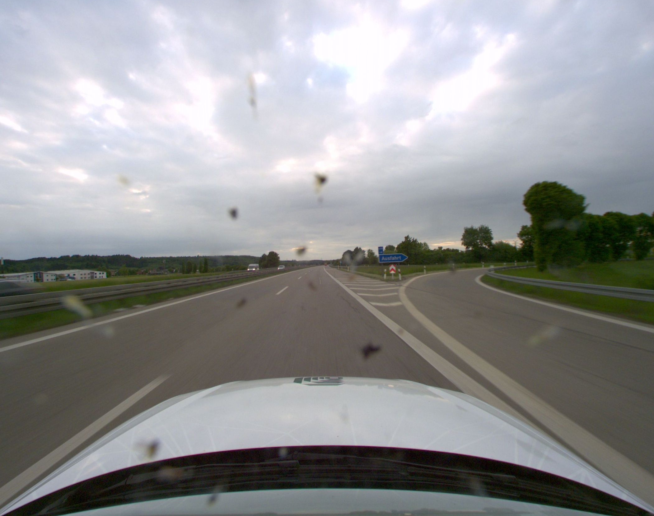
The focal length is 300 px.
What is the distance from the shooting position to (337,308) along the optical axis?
10.3m

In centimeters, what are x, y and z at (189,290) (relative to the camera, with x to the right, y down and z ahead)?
(-812, 192, 1726)

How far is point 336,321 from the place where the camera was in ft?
26.0

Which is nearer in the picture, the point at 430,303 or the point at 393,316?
the point at 393,316

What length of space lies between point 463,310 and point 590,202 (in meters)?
35.9

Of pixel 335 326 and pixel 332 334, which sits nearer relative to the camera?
pixel 332 334

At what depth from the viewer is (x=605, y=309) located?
30.9ft

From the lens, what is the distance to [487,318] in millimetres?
8183

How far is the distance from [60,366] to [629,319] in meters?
12.3

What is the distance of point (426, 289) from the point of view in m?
17.1

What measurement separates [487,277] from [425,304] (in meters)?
17.9

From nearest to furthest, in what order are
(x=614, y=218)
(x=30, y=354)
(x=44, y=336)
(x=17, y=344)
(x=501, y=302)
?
(x=30, y=354)
(x=17, y=344)
(x=44, y=336)
(x=501, y=302)
(x=614, y=218)

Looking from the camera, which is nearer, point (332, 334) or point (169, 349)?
point (169, 349)

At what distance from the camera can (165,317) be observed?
903 centimetres

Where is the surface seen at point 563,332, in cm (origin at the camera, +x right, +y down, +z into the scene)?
(489, 154, 649)

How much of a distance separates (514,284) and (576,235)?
37358 millimetres

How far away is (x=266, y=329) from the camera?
7058mm

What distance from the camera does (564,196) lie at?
34.4 meters

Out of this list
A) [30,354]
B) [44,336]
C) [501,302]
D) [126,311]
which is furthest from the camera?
[501,302]

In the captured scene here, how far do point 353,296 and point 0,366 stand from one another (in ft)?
37.4

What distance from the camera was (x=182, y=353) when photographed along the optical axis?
505 centimetres

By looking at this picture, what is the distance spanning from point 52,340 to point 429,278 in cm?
2673

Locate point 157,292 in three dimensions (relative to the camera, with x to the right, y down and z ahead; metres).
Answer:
(-8.03, 1.60, 13.87)
